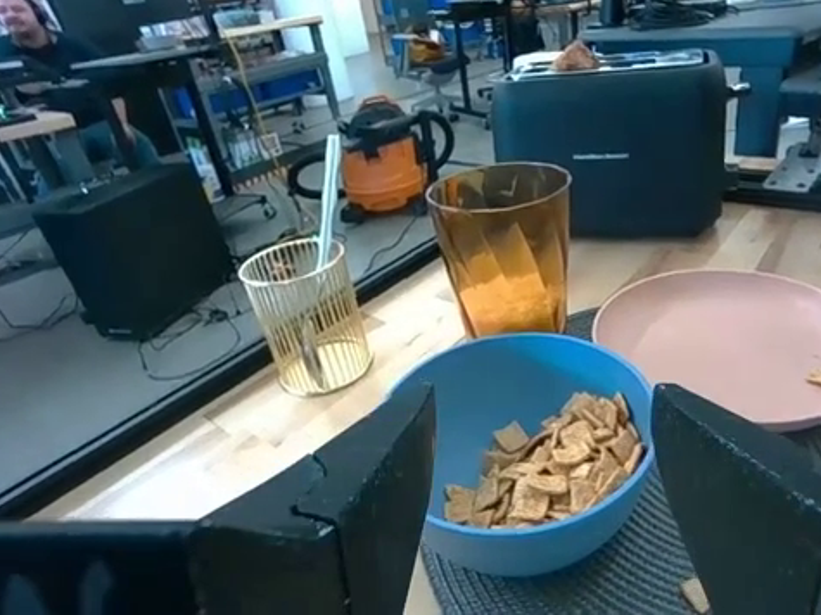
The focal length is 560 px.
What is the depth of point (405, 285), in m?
0.60
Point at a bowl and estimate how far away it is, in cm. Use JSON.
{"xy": [507, 379], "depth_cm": 36.0}
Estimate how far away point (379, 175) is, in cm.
307.9
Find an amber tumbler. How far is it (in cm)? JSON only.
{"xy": [521, 287], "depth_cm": 34.7}
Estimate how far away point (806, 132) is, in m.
0.97
